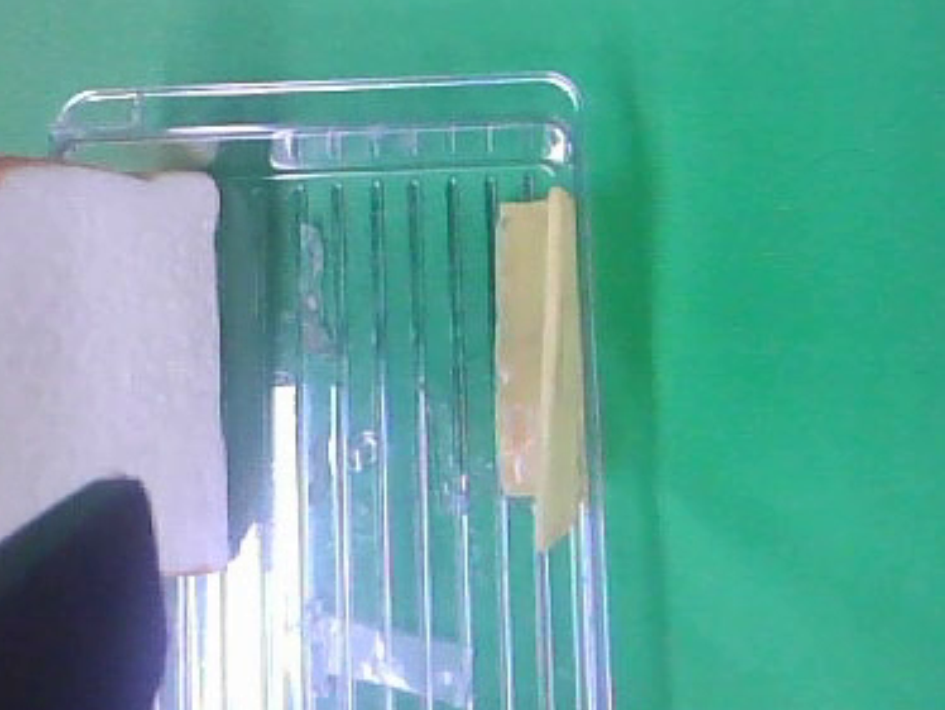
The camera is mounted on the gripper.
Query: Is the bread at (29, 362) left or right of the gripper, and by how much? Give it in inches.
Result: left 4.6in
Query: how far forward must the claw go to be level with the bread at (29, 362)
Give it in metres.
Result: 0.135m
